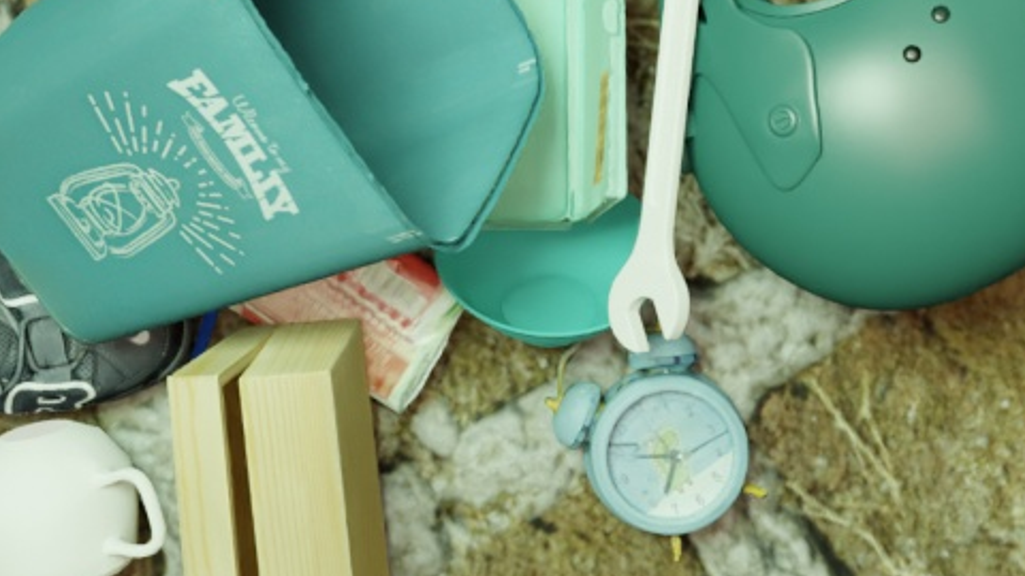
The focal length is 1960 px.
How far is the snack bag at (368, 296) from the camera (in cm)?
104.5
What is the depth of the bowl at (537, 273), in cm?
103.0
